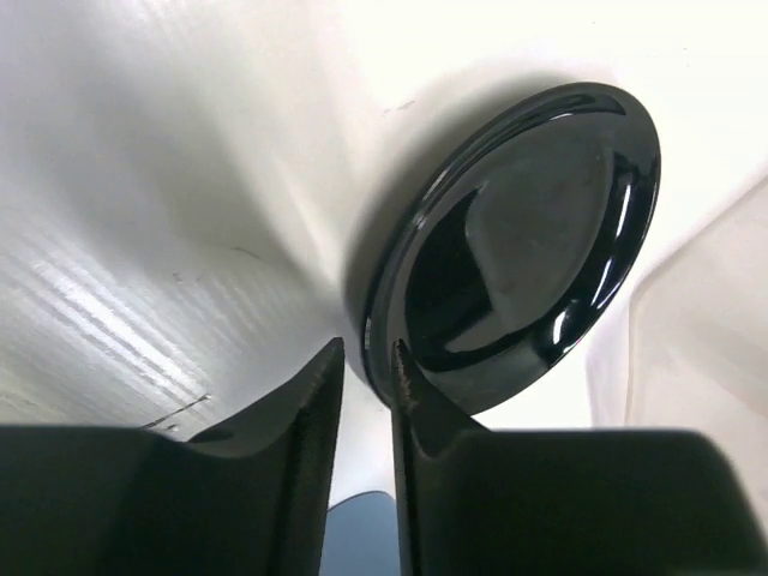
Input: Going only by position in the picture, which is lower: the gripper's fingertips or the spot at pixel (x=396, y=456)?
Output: the spot at pixel (x=396, y=456)
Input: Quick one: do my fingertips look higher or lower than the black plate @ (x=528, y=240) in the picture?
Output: lower
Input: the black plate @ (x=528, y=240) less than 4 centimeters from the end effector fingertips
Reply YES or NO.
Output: NO
